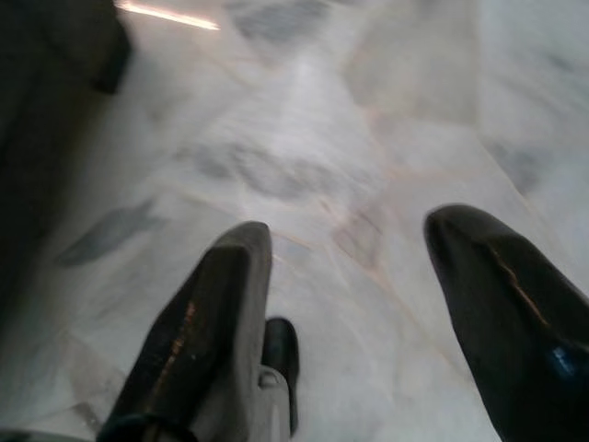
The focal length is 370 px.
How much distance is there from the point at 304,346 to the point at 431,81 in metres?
0.58

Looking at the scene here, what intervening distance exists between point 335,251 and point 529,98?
0.53 metres

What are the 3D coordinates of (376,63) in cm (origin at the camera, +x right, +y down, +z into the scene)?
(16.4, -32.0, 77.5)

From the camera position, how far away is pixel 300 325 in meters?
0.63

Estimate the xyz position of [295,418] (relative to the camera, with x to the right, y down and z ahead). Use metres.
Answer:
(-0.004, 0.327, 0.604)

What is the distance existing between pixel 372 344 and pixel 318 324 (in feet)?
0.30

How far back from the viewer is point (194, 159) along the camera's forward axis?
2.515 feet

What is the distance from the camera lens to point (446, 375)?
59.7 cm

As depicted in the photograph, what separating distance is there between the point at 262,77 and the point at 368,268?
1.474ft

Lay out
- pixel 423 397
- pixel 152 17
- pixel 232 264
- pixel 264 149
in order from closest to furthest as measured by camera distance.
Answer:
1. pixel 232 264
2. pixel 423 397
3. pixel 264 149
4. pixel 152 17

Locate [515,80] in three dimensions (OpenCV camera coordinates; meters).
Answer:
(0.460, -0.288, 0.788)

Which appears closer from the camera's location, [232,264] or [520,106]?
[232,264]

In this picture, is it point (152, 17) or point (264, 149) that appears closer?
point (264, 149)

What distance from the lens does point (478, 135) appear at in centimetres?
72.0

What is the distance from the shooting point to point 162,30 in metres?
0.84

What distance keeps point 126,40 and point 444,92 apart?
2.224 ft

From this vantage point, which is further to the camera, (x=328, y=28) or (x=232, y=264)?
(x=328, y=28)

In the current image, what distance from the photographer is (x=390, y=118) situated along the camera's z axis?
2.370ft

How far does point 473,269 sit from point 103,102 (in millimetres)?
917

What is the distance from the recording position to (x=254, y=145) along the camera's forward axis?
0.73 m

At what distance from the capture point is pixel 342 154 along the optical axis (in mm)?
697

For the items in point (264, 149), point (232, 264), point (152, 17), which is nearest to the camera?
point (232, 264)

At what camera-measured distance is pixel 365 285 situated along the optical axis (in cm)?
63.6
